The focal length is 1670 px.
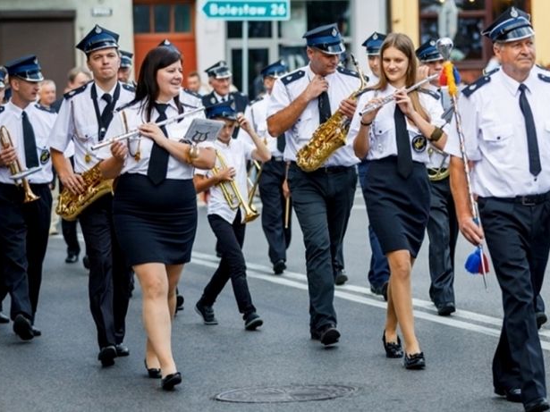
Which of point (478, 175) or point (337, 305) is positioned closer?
point (478, 175)

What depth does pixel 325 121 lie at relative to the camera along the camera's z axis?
11099mm

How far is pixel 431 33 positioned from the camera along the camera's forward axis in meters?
34.0

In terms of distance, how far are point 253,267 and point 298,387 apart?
6.88 metres

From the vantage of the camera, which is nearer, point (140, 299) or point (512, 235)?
point (512, 235)

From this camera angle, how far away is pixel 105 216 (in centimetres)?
1080

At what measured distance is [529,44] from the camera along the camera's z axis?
27.9 feet

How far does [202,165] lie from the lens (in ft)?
31.1

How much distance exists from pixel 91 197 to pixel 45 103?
7401mm

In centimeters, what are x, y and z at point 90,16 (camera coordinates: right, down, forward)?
(-361, -371, 3269)

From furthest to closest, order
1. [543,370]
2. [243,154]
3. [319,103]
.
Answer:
1. [243,154]
2. [319,103]
3. [543,370]

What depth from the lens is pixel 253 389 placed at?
31.1 feet

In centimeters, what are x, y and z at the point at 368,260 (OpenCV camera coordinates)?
(93, 54, 1648)

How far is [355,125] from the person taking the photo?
1063 cm

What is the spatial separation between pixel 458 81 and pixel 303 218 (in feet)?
6.66

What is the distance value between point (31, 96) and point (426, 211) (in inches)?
128

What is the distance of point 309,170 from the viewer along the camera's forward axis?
36.3ft

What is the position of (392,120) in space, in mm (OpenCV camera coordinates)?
(724, -531, 10299)

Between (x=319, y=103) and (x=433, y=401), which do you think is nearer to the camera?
(x=433, y=401)

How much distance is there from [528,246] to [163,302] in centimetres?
215

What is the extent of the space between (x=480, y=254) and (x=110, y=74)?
113 inches

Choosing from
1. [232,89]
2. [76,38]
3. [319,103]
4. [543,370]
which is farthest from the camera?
[76,38]

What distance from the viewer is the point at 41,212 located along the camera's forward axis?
1210cm
